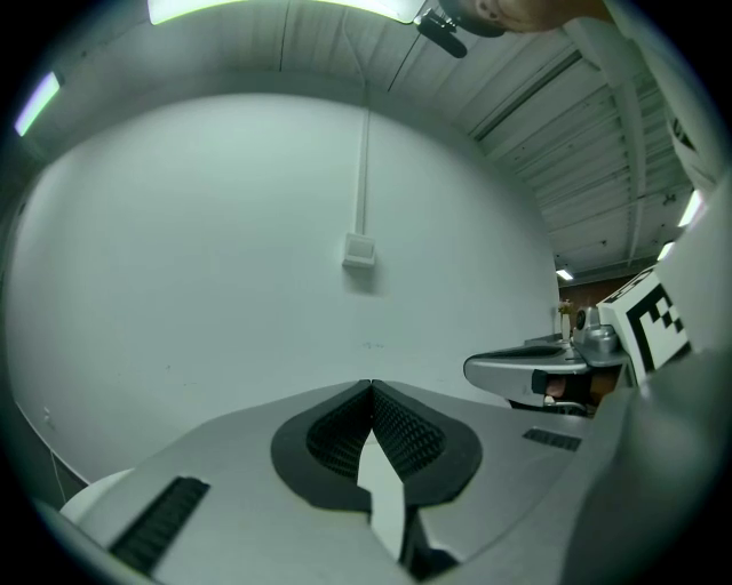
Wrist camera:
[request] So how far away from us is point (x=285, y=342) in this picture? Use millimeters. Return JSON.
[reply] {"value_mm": 409}
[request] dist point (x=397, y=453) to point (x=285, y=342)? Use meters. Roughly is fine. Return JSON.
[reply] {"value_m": 0.41}
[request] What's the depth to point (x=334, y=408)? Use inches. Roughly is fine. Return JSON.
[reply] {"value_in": 3}
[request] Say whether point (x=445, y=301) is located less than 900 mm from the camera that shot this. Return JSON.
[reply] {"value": true}
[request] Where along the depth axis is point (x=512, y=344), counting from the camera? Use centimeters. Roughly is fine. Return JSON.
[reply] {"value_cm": 73}
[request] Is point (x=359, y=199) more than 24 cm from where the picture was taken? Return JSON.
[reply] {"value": true}
